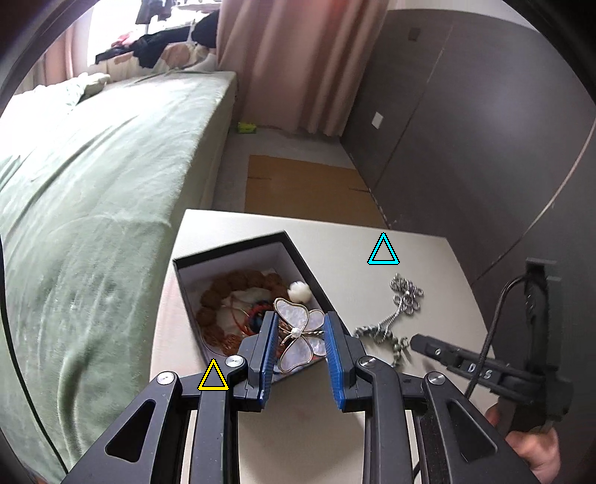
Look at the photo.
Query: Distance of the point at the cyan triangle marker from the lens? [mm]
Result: 305 mm
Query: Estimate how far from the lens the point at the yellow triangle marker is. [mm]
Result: 72 mm
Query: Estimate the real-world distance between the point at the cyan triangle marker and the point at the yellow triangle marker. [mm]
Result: 282 mm
